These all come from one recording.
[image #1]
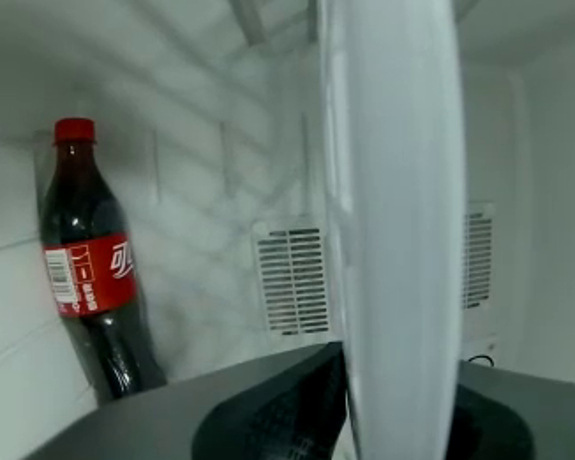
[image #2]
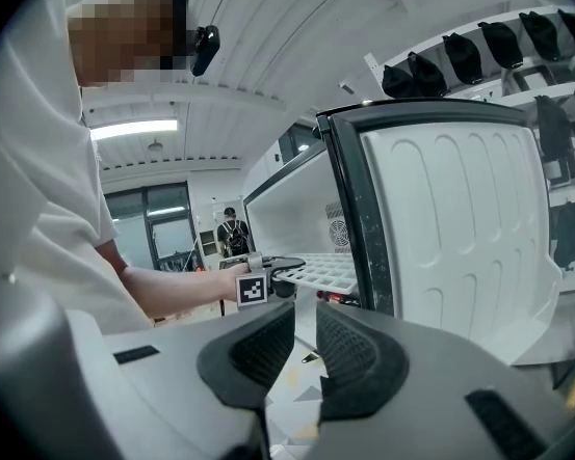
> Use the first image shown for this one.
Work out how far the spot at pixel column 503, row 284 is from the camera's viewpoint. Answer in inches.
Roughly 7.3 inches.
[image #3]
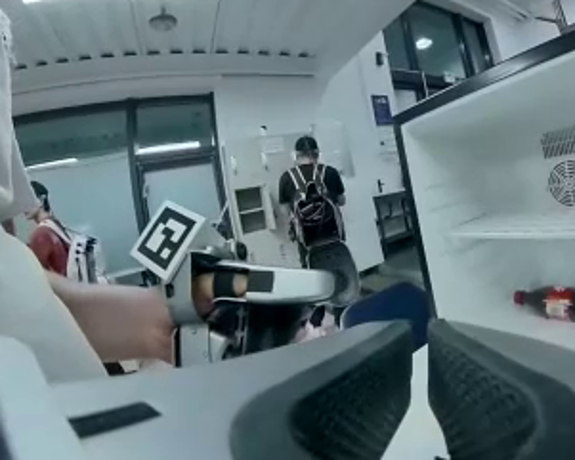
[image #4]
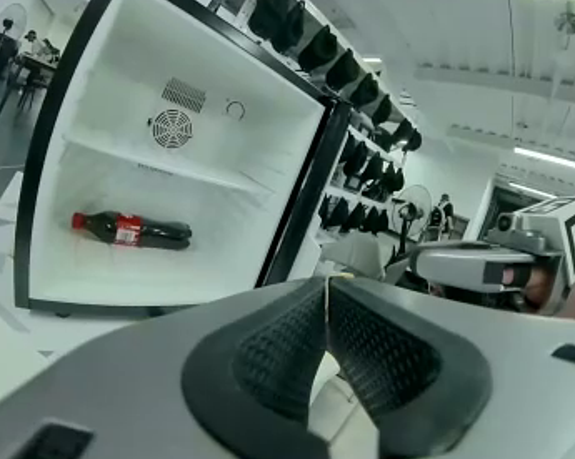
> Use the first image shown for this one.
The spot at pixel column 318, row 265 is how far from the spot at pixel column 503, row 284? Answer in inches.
Roughly 6.7 inches.
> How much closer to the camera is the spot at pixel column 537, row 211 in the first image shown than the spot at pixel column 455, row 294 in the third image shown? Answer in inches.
11.5 inches.
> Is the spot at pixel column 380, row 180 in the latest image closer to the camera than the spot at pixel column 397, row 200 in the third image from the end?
Nope.
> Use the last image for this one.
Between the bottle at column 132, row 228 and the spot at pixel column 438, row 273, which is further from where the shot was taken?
The bottle at column 132, row 228.
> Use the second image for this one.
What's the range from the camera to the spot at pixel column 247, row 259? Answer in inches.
Roughly 12.2 inches.
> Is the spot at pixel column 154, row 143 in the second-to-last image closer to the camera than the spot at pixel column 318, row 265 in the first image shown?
Nope.
